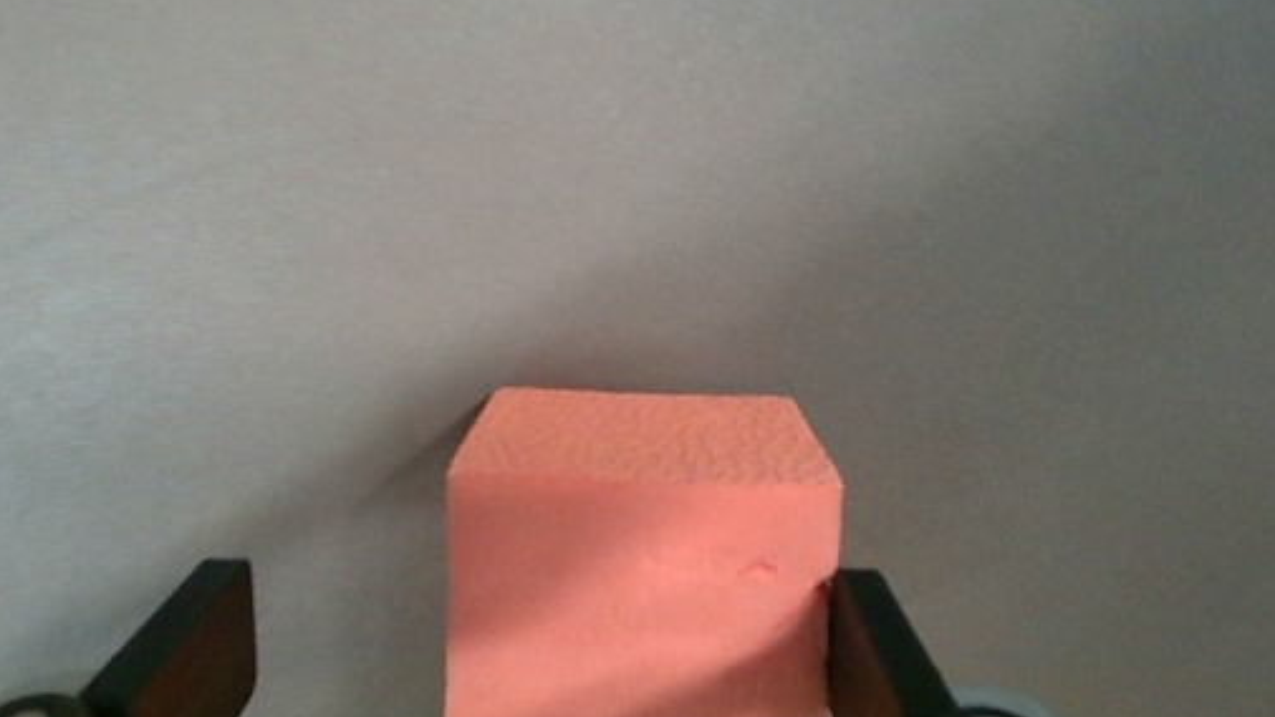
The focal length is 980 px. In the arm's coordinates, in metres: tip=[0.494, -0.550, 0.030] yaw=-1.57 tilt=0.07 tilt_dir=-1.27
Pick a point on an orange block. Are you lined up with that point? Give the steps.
Orange block: pixel (645, 607)
Going straight down, the gripper lands at: (542, 623)
Offset right in the image ≈ 0.015 m
Offset up in the image ≈ 0.010 m
Image right, in the arm's axes = (cos(yaw), sin(yaw)) = (cos(-1.57), sin(-1.57)) = (0.001, -1.000)
Image up, in the arm's axes = (-sin(yaw), cos(yaw)) = (1.000, 0.001)
Move = offset right × image right + offset up × image up = 0.015 × (0.001, -1.000) + 0.010 × (1.000, 0.001) = (0.010, -0.015) m
New position = tip + move = (0.494, -0.550) + (0.010, -0.015) = (0.504, -0.565) m
Distance to move = √(0.010² + (-0.015)²) = 0.018 m
Lined up (within 0.02 m)? 0.018 < 0.02, so yes
